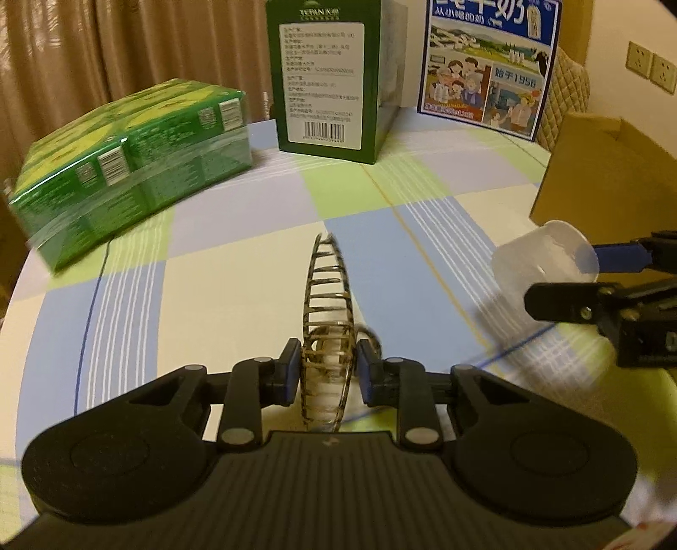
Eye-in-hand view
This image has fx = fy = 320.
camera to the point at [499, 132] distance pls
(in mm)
about 468 mm
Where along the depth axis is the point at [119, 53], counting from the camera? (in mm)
about 726 mm
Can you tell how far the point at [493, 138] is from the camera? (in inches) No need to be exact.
about 18 in
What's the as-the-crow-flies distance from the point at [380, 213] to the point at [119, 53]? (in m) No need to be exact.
about 1.14 m
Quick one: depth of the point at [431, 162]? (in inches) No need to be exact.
about 14 in
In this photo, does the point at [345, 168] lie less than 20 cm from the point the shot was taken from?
no
